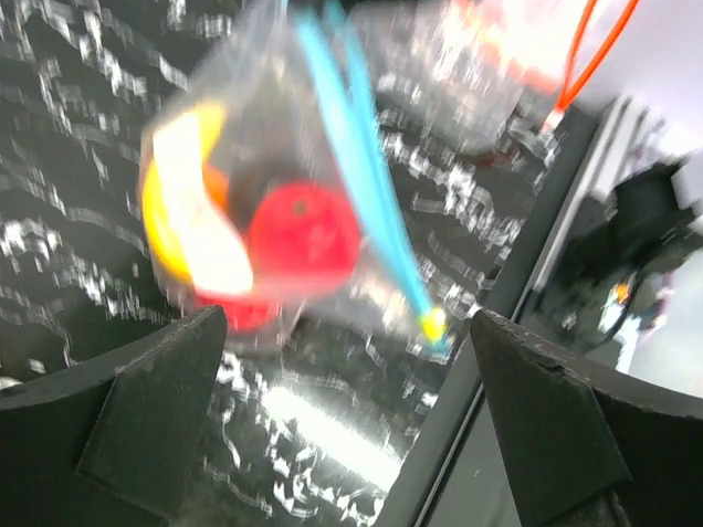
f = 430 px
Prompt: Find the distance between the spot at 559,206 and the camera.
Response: 0.532 m

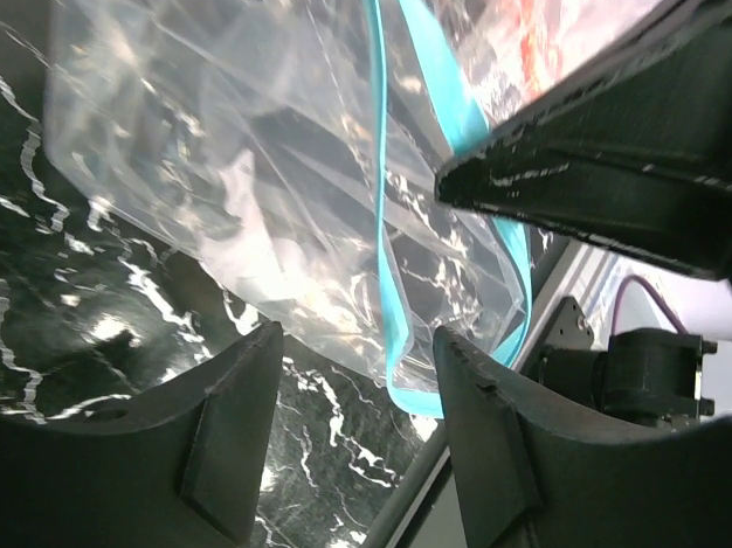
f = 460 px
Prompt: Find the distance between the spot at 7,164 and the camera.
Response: 0.234 m

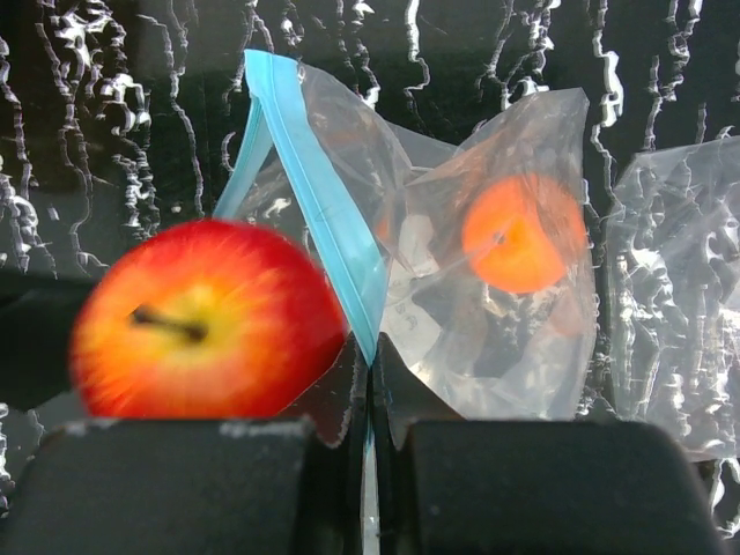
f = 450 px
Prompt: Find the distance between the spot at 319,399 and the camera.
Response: 0.090 m

